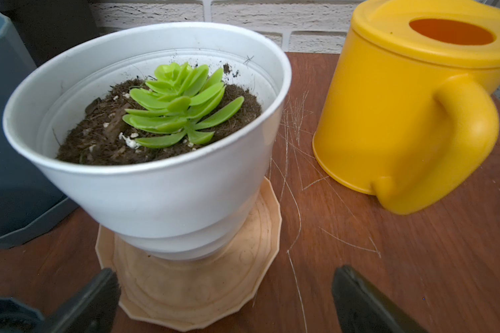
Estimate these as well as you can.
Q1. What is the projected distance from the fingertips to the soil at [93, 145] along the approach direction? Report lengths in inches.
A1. 1.5 inches.

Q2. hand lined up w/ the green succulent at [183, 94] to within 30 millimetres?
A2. No.

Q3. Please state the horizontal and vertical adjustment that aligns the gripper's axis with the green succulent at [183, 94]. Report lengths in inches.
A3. Left by 0.9 inches; up by 2.4 inches.

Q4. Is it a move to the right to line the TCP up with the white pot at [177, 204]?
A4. No.

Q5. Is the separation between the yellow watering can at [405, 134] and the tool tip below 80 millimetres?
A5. No.

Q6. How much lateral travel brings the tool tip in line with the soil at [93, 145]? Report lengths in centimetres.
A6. Left by 6.7 centimetres.

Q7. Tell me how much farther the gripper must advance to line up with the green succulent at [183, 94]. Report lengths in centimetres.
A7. 5.4 centimetres.

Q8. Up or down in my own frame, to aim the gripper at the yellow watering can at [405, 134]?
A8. Up.

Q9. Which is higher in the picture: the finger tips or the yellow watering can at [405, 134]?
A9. The yellow watering can at [405, 134].

